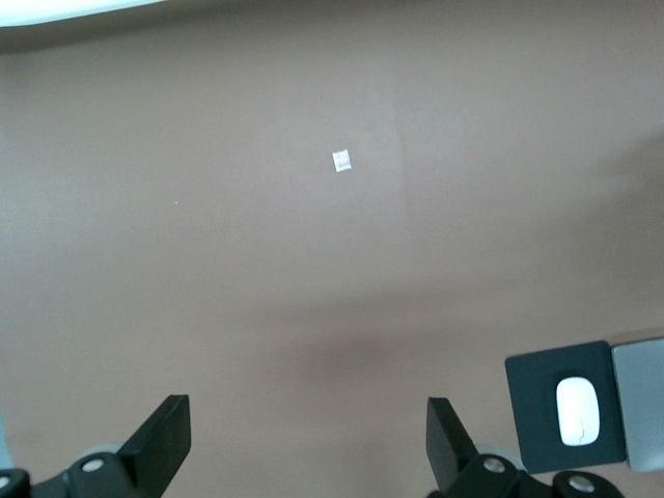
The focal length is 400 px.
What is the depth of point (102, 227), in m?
0.676
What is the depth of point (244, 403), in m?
0.691
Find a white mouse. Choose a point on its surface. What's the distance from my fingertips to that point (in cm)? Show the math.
Where the fingertips would meet: pixel (310, 405), depth ≈ 16.4 cm
White mouse: pixel (575, 393), depth ≈ 62.8 cm
Forward = object depth − fingertip depth = 62.8 − 16.4 = 46.4 cm
Right of the fingertips ≈ 38.9 cm
Down from the fingertips ≈ 15.9 cm
Distance = √(forward² + right² + down²) = √(46.4² + 38.9² + 15.9²) = 62.6 cm
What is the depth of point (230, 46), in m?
0.621
